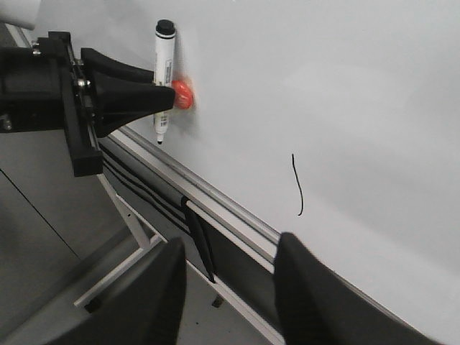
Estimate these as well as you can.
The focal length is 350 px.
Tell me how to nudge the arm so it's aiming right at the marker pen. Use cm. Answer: 5.0 cm to the left; 7.1 cm up
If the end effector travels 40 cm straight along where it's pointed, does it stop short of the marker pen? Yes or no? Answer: no
